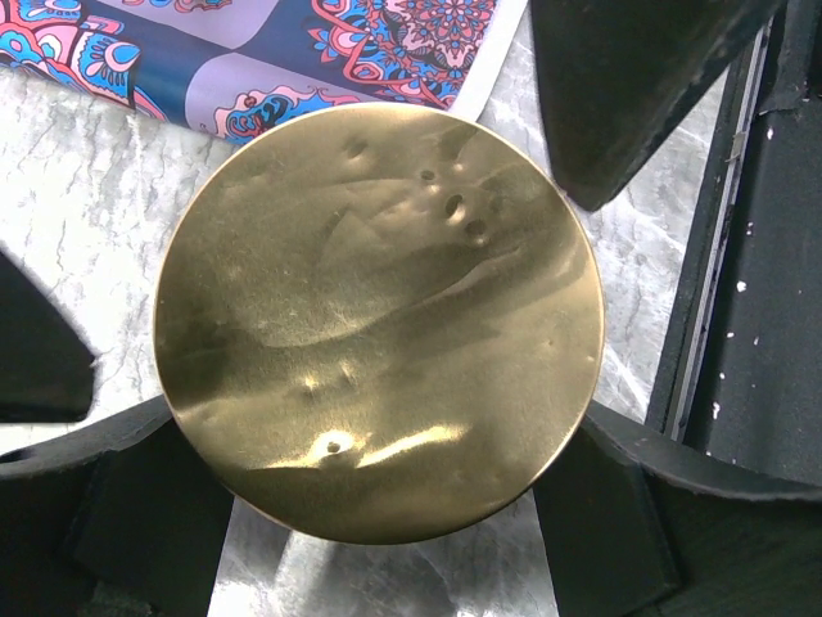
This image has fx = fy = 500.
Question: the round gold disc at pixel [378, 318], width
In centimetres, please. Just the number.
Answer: 7.9

